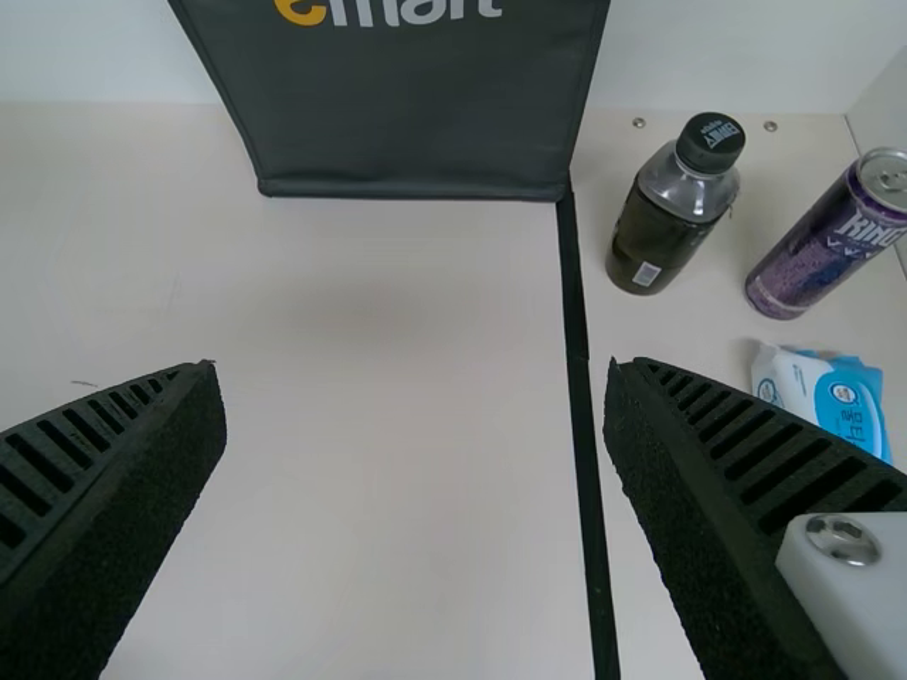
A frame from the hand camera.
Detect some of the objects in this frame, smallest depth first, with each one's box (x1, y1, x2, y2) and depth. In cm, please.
- purple beverage can: [744, 149, 907, 320], 37.3 cm
- dark plastic bottle: [607, 113, 745, 295], 39.9 cm
- blue white wipes pack: [751, 344, 891, 463], 42.0 cm
- dark gray shopping bag: [169, 0, 608, 201], 45.0 cm

